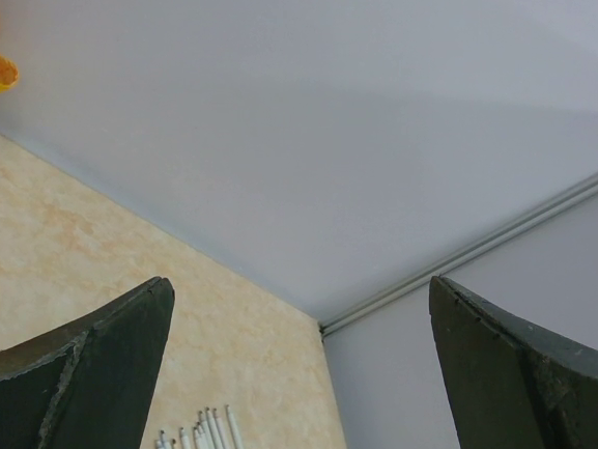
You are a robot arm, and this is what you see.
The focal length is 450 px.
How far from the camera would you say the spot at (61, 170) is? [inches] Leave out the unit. 26.4
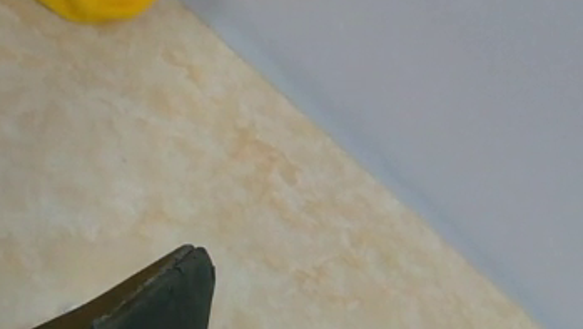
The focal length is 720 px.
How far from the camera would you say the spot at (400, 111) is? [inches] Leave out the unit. 28.6
